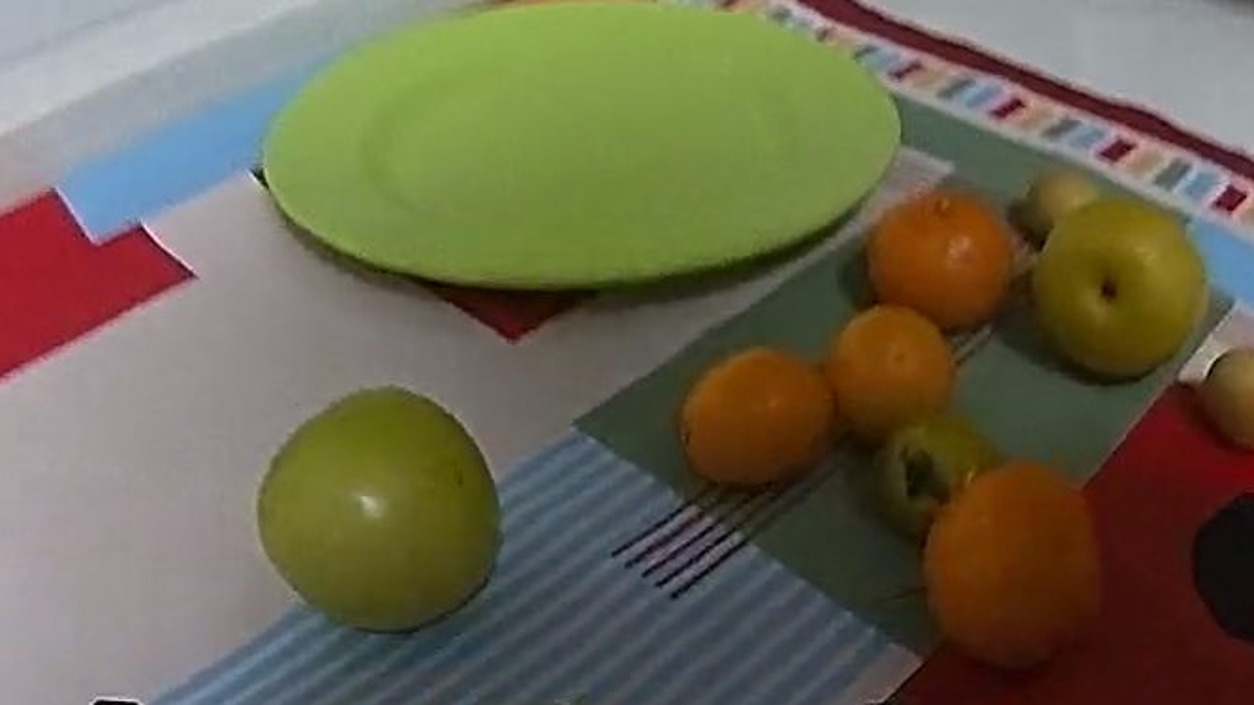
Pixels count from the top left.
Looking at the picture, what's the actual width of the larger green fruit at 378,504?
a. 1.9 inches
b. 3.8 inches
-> a
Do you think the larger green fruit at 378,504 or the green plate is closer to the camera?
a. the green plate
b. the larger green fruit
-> b
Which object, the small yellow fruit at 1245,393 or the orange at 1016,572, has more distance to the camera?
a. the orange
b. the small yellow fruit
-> b
